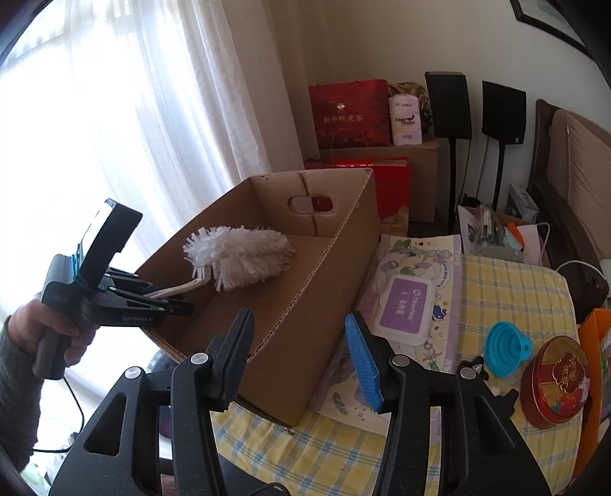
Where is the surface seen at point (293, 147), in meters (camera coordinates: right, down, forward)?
(-0.014, -0.244, 0.499)

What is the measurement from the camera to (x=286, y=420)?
183 millimetres

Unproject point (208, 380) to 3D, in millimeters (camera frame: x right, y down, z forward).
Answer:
(-31, 43, 67)

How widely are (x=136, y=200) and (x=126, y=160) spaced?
0.258 feet

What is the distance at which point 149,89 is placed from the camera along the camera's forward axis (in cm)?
28.2

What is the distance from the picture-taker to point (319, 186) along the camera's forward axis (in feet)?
1.265

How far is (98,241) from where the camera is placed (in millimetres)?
134

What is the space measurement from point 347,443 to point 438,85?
2.716 ft

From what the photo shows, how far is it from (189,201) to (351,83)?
1.733ft

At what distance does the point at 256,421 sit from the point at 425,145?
75.5 centimetres

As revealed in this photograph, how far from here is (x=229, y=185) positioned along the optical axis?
0.493 m

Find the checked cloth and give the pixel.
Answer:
(512, 294)

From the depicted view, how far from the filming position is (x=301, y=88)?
551 mm

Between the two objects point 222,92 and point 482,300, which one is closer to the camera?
point 482,300

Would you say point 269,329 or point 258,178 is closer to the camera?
point 269,329

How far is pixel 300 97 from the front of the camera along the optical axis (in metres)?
0.571

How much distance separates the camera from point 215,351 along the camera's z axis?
8.0 centimetres

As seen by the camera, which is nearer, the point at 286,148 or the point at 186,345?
the point at 186,345

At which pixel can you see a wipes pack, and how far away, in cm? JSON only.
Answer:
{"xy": [403, 307], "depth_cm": 26.3}
